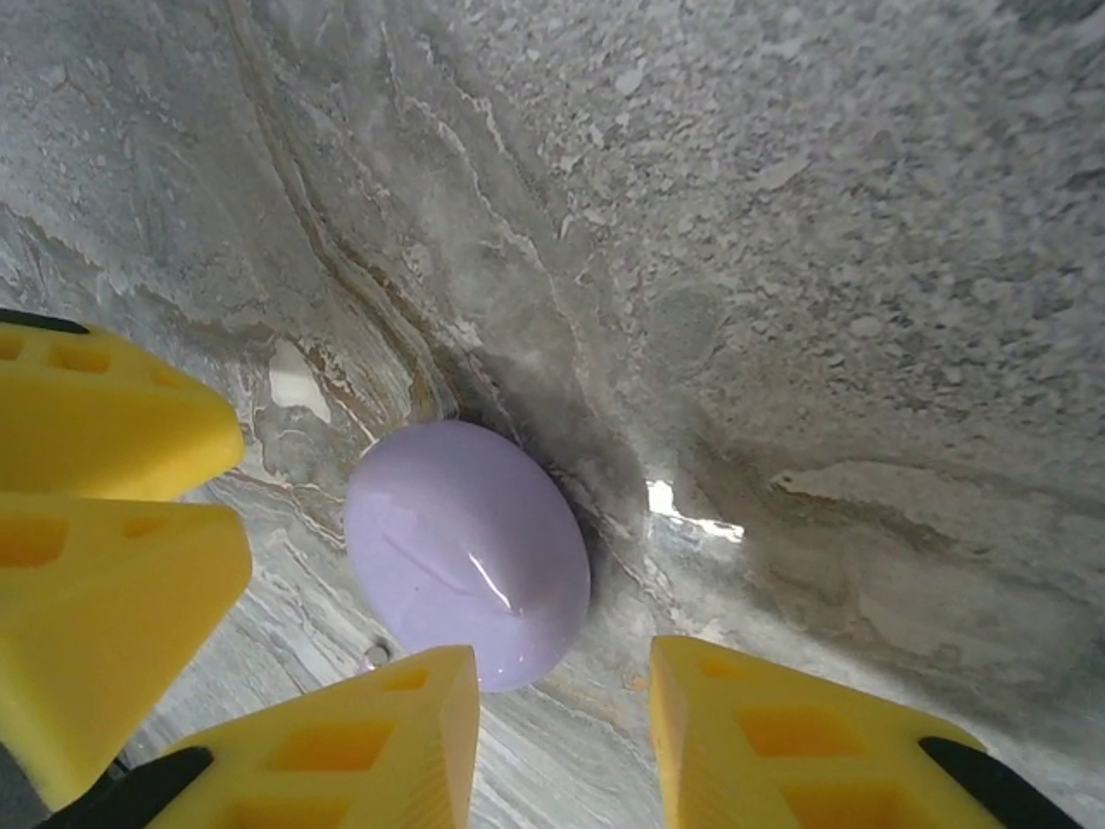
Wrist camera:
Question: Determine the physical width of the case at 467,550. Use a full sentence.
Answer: Edge to edge, the case at 467,550 spans 48 mm.

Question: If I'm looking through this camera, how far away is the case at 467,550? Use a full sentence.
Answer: Relative to the camera, the case at 467,550 sits at a depth of 104 mm.

